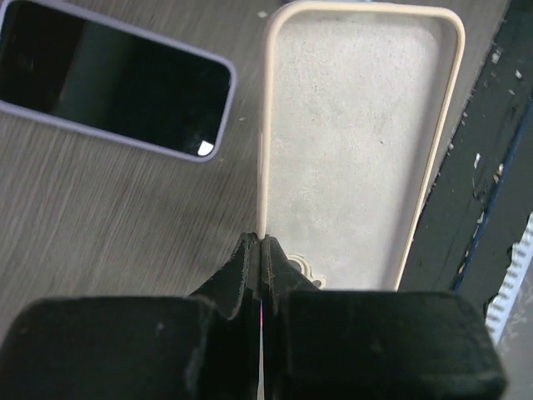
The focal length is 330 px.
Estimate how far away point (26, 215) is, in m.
0.219
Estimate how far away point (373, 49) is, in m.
0.118
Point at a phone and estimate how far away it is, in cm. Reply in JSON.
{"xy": [82, 71], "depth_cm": 21.2}
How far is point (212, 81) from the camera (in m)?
0.229
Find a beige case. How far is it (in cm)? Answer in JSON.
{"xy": [360, 75], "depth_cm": 12.2}
